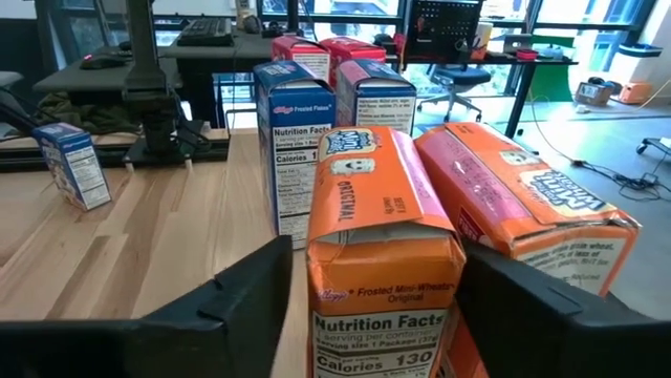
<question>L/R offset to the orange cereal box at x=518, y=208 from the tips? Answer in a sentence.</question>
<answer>The side offset from the fingertips to the orange cereal box at x=518, y=208 works out to 3.8 cm to the right.</answer>
